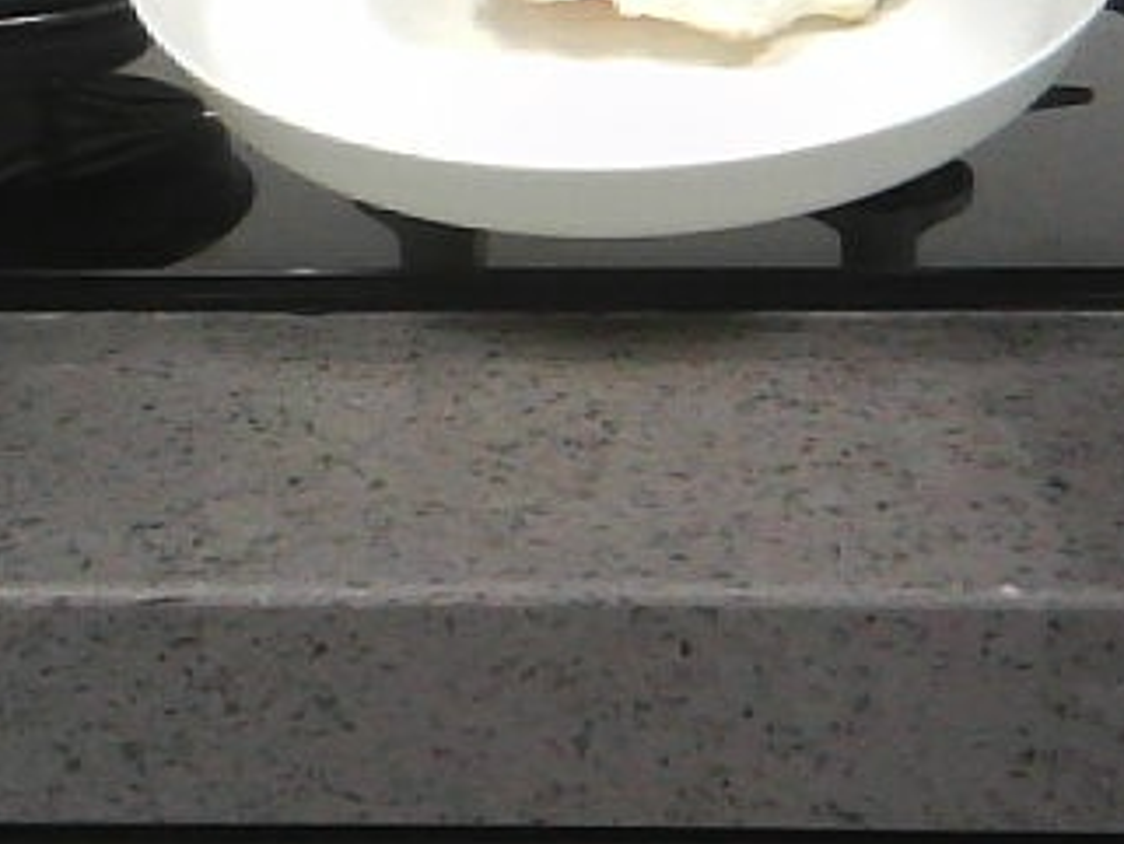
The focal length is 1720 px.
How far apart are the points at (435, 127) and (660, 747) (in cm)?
11.4
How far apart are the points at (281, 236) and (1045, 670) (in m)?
0.678
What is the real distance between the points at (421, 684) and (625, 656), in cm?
2.8
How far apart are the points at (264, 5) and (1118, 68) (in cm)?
57.6
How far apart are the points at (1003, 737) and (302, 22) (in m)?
0.181
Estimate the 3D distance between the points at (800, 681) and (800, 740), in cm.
1.0
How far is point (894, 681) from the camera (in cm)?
23.5
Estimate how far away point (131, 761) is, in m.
0.243
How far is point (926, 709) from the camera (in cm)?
23.7
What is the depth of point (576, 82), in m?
0.304
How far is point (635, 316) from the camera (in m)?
0.311
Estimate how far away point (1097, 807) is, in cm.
24.3
